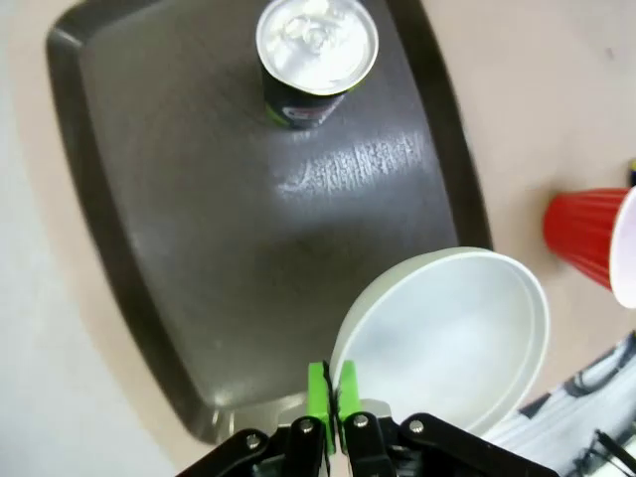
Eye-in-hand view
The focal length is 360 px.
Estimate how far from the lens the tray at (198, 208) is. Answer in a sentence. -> The depth of the tray at (198, 208) is 24.8 centimeters.
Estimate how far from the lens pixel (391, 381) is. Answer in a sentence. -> The depth of pixel (391, 381) is 15.8 centimeters.
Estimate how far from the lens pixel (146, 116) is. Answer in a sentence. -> The depth of pixel (146, 116) is 22.7 centimeters.
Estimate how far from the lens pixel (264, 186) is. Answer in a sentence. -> The depth of pixel (264, 186) is 25.0 centimeters.
